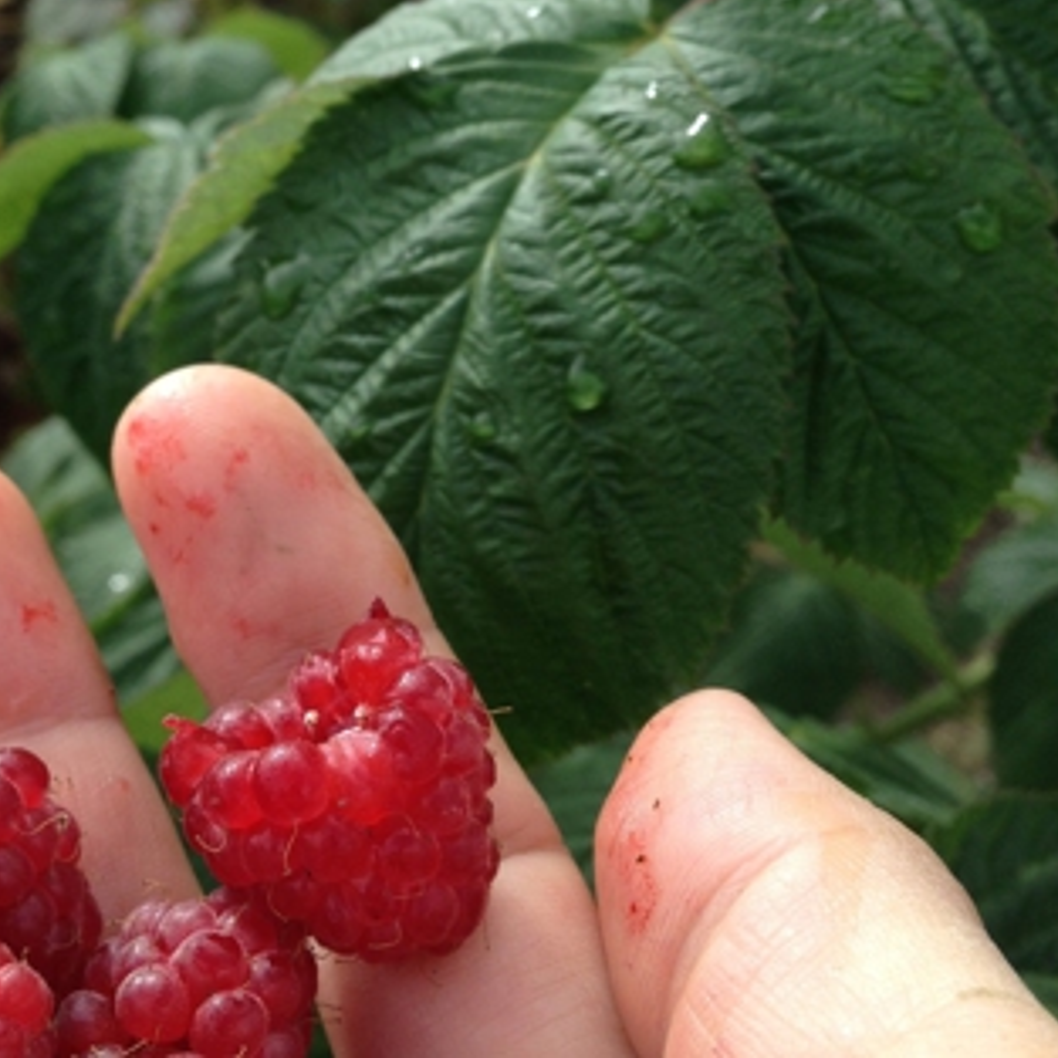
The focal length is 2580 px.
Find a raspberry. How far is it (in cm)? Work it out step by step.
Position in the image: (349, 796)
Edges: (218, 708), (485, 890)
Apparent span = √((485 − 218)² + (890 − 708)²) = 323 px
True span ≈ 2.0 cm
Distance = focal length × true span / apparent span = 2580 × 2.0 / 323 = 16.0 cm
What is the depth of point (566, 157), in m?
0.159
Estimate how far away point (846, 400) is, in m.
0.155
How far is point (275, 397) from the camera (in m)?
0.160
